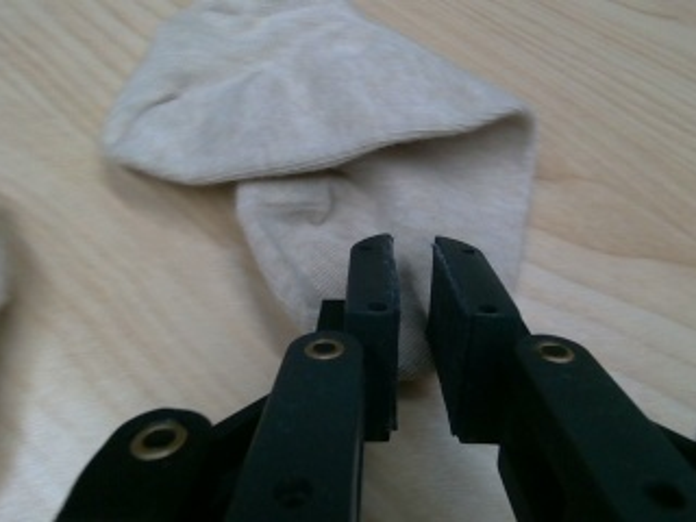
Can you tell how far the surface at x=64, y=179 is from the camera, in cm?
12.4 centimetres.

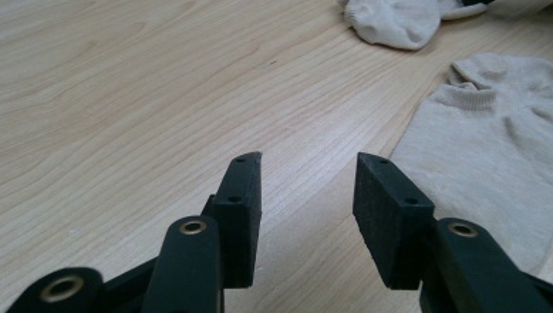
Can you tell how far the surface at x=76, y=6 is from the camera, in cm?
27.8 centimetres.

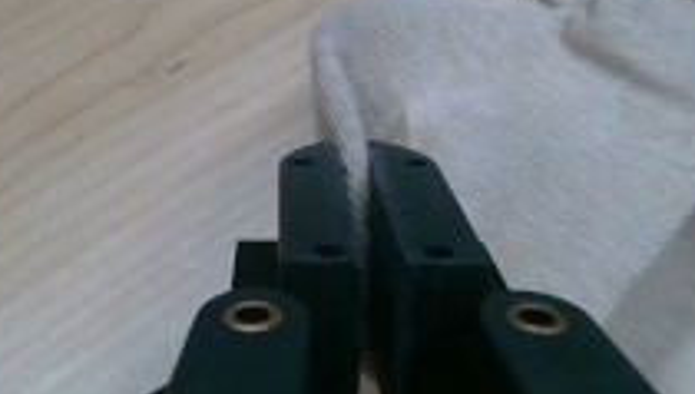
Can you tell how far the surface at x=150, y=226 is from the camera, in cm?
17.1 centimetres.

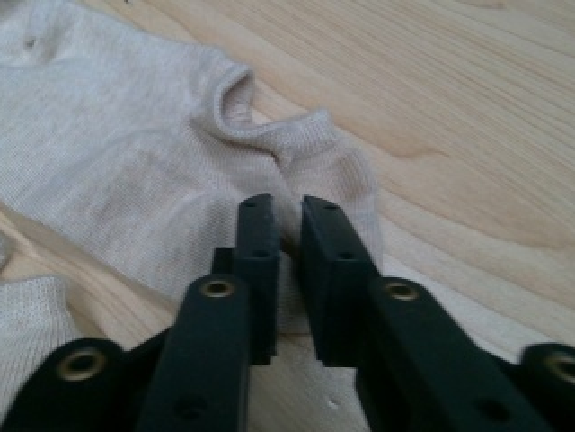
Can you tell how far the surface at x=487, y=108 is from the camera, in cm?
15.4 centimetres.

